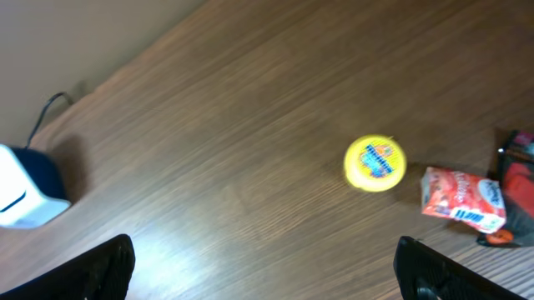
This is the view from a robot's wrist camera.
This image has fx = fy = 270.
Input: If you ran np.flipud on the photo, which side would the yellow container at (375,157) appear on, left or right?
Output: right
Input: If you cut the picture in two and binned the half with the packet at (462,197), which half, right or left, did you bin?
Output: right
